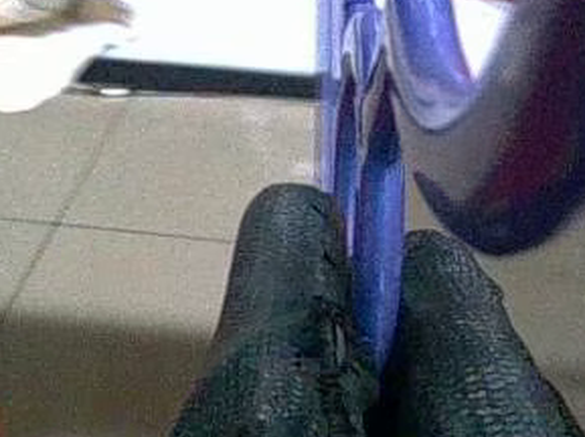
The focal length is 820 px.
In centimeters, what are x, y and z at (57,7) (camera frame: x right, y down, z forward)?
(-11.8, -10.6, 40.6)

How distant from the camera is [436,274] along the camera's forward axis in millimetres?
78

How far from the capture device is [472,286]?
0.077 meters

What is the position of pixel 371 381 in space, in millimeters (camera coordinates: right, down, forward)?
(7, 14, 69)

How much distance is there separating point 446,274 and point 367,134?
1.5cm

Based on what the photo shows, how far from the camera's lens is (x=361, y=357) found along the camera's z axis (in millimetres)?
69

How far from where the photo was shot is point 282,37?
0.420 m

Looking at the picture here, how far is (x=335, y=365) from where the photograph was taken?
6.4 cm

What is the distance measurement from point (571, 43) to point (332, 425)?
0.031 m

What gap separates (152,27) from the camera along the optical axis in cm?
42.1

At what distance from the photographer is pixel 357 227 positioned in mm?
76

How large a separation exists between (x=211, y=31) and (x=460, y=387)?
37.7cm

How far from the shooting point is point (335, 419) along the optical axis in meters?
0.060

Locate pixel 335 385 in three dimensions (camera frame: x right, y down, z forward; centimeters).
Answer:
(0.3, 1.3, 6.3)

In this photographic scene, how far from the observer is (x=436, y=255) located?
0.080 metres
